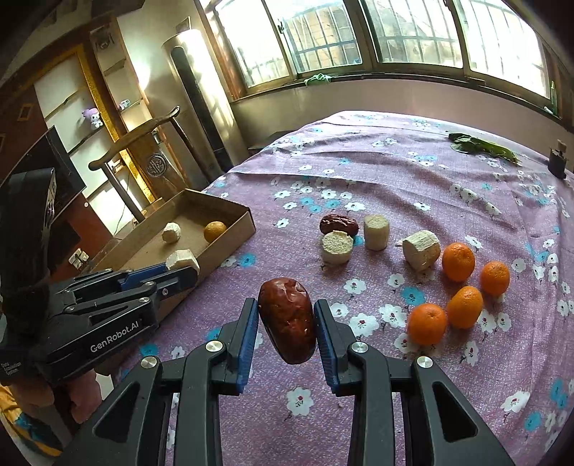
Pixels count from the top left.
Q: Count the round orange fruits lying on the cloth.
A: There are four round orange fruits on the cloth.
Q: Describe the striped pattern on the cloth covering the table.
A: The cloth isn't striped; it has a pattern of small white and blue flowers.
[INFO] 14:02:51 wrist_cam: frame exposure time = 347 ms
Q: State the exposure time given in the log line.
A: 347 ms
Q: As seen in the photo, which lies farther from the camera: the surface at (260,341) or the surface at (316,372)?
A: The surface at (260,341)
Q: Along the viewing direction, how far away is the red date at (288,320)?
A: 10.1 centimeters
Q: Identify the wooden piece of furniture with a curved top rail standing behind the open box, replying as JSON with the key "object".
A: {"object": "chair"}
